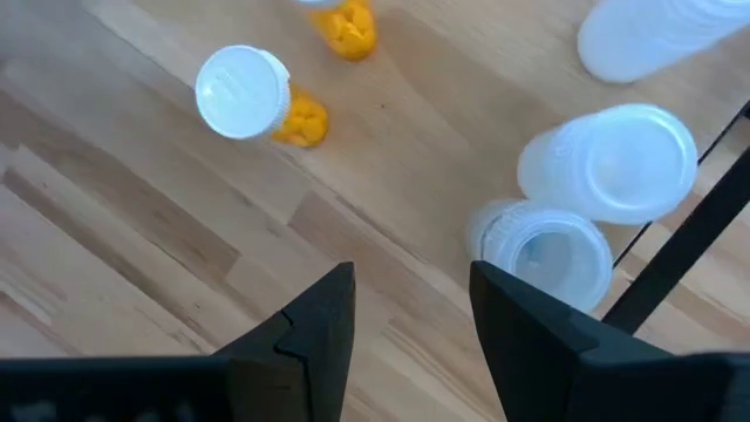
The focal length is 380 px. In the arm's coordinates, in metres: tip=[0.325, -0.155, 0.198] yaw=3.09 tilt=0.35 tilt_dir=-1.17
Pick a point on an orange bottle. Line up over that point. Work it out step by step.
Orange bottle: at (253, 96)
Spot straight below the gripper: (427, 247)
Gap right in the picture ≈ -0.047 m
Gap up in the picture ≈ 0.051 m
Picture right, in the arm's axes = (cos(yaw), sin(yaw)) = (cos(3.09), sin(3.09)) = (-0.999, 0.052)
Picture up, in the arm's axes = (-sin(yaw), cos(yaw)) = (-0.052, -0.999)
Move = gap right × picture right + gap up × picture up = -0.047 × (-0.999, 0.052) + 0.051 × (-0.052, -0.999) = (0.044, -0.053) m
Target = tip + move = (0.325, -0.155) + (0.044, -0.053) = (0.369, -0.208) m
Distance to move = √(0.044² + (-0.053)²) = 0.069 m
Already lined up (within 0.02 m)? 0.069 ≥ 0.02, so no
